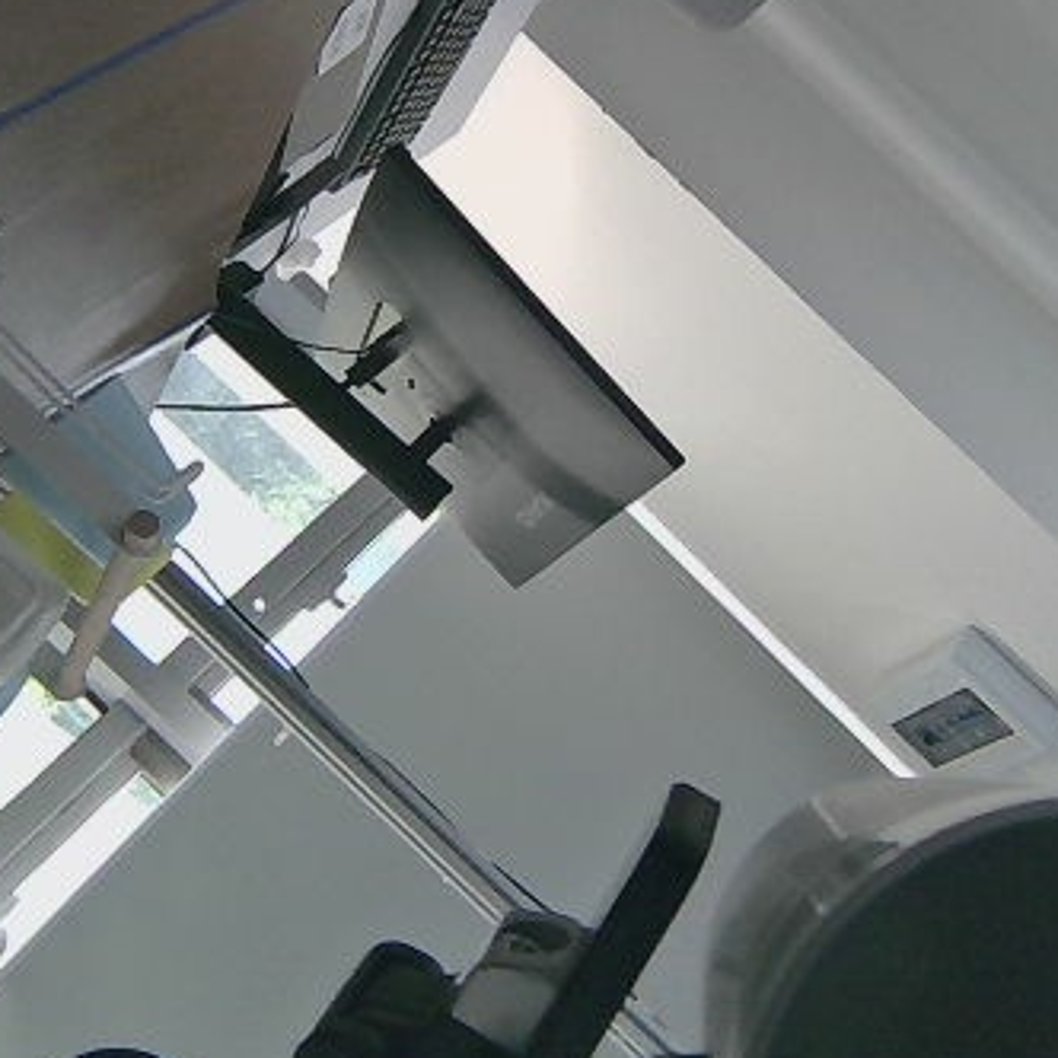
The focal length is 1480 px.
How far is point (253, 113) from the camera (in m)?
0.892
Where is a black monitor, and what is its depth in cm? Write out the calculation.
Position in the image: (438, 371)
Opposite edges: (339, 273), (580, 536)
Apparent size = √((580 − 339)² + (536 − 273)²) = 357 px
Physical size ≈ 30.5 cm
Depth = focal length × physical size / apparent size = 1480 × 30.5 / 357 = 126.4 cm
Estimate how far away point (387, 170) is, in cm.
109.1
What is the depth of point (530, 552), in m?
1.386
